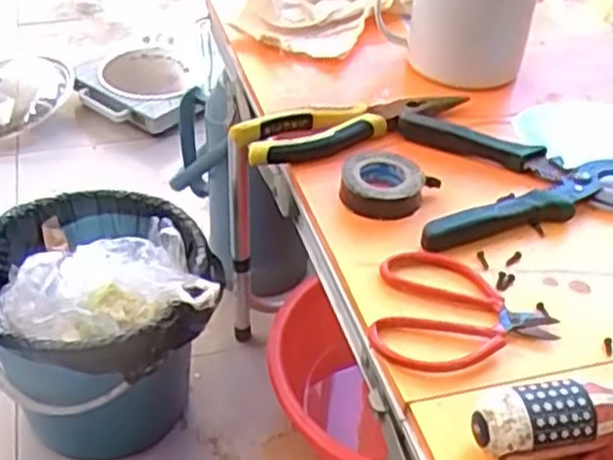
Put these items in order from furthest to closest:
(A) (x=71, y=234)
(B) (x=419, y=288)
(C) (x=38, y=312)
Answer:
(A) (x=71, y=234) → (C) (x=38, y=312) → (B) (x=419, y=288)

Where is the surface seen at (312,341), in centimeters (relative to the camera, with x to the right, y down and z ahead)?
(0.8, 15.1, 105.5)

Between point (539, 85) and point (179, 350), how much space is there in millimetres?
497

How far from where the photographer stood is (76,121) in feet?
5.328

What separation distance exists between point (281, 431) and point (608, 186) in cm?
60.5

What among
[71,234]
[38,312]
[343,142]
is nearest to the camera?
[343,142]

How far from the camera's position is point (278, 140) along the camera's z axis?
55.4 cm

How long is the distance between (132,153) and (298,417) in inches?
30.35

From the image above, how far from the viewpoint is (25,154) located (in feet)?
5.141

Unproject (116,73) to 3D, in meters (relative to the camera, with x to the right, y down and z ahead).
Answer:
(-0.383, -0.314, 1.554)

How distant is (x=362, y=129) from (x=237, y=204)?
15.15 inches

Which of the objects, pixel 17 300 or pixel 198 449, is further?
pixel 198 449

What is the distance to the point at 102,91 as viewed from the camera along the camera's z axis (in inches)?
62.06

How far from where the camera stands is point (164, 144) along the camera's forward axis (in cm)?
146.6

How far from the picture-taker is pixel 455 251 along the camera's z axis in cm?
47.8

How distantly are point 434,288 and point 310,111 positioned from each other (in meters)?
0.188

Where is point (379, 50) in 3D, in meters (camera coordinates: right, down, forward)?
(0.061, -0.150, 0.653)

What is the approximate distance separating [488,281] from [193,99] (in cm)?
70.8

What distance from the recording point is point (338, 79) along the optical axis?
0.640m

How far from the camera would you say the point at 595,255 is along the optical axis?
1.595ft

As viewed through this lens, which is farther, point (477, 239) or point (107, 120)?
point (107, 120)

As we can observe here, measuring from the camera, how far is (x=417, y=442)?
392 millimetres
